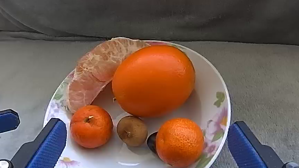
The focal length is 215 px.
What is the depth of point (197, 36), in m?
0.28
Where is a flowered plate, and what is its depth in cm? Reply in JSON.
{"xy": [221, 122], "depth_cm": 16.2}
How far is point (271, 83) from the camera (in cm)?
20.5
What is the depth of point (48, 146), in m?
0.09
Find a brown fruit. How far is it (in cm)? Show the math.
Pixel: (132, 128)
Opposite edges: (120, 119), (144, 142)
Apparent size = sqrt((144 - 120)^2 + (142 - 119)^2) = 33 px
Physical size: about 2.9 cm
Distance = focal length * physical size / apparent size = 215 * 2.9 / 33 = 18.9 cm
